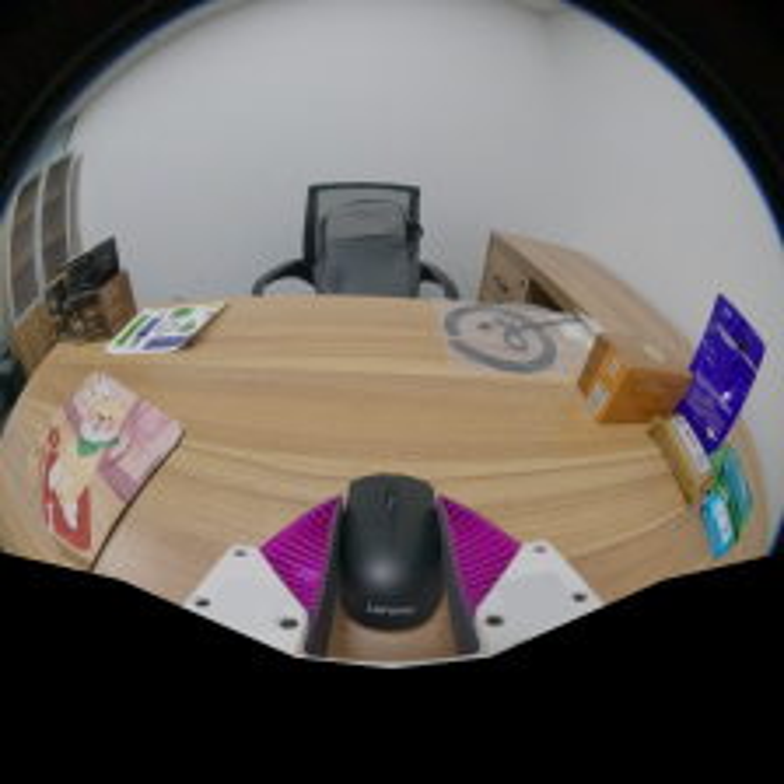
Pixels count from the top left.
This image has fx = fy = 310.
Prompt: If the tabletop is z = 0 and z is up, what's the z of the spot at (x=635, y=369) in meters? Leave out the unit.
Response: 0.073

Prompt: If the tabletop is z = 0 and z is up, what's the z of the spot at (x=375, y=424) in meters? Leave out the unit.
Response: 0.000

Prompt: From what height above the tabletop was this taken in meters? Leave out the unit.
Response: 0.193

